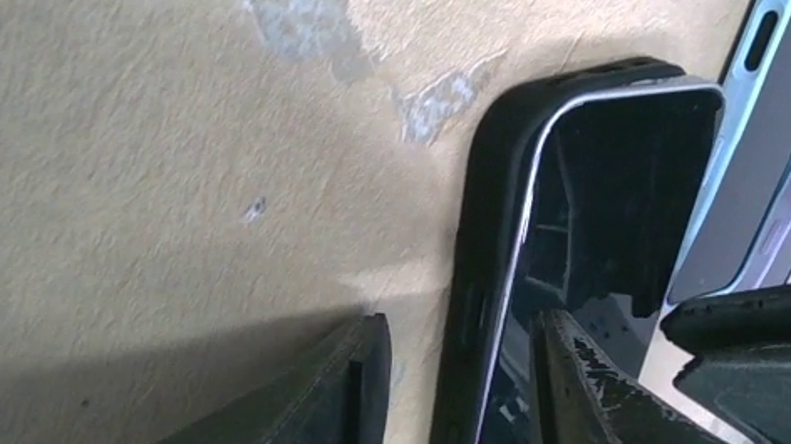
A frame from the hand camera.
[request] Along the gripper's forward direction, how far do the fingertips have left to the black phone case @ (525, 106) (cm)?
[reply] 3.2
[request] On which side, left or right, of the fingers is the black phone case @ (525, 106)?
[reply] right
